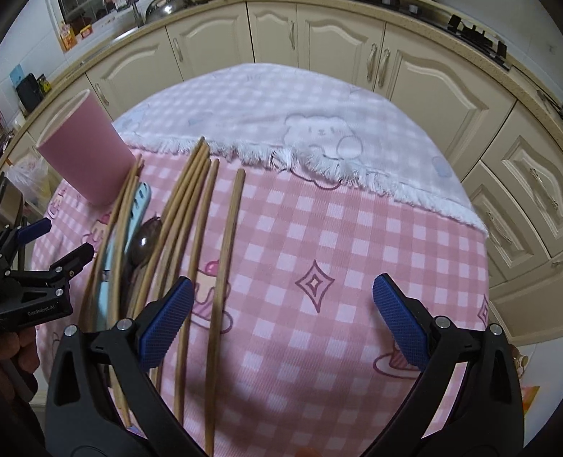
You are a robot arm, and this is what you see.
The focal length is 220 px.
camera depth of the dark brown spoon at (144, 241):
6.4 in.
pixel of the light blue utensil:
(138, 205)
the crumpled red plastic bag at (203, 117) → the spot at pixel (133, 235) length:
No crumpled red plastic bag in this image.
